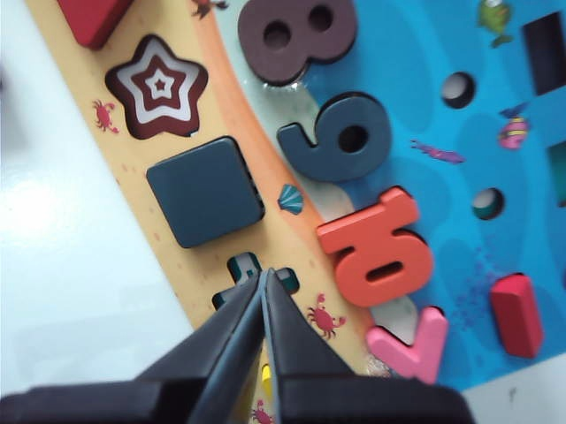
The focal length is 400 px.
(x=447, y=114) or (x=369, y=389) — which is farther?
(x=447, y=114)

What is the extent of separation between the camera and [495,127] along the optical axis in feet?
0.490

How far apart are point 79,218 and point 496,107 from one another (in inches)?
6.40

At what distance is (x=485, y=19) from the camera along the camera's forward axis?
13.7 cm

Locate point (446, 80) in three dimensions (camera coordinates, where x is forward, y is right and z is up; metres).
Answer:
(0.147, 0.057, 0.047)

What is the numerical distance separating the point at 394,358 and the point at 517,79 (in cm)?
11.9

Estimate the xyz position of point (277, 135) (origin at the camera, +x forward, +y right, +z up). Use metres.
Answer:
(0.146, -0.004, 0.027)

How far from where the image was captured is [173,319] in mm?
171

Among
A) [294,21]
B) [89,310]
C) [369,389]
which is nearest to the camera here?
[369,389]

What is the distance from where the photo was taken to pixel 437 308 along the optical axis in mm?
174

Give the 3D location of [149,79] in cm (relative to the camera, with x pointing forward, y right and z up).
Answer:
(14.6, -5.0, 4.8)

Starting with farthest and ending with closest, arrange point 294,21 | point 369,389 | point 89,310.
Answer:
point 89,310
point 294,21
point 369,389

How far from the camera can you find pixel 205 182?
143 mm

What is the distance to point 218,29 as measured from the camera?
0.138 m

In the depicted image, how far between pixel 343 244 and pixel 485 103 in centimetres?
7.3

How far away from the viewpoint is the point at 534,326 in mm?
165

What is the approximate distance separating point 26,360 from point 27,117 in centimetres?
10.3

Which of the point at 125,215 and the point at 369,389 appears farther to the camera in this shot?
the point at 125,215

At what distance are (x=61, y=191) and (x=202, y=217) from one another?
57 millimetres

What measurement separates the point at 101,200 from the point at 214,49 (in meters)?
0.071

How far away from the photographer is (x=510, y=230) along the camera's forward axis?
0.532ft

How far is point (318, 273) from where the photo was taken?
16.6 cm
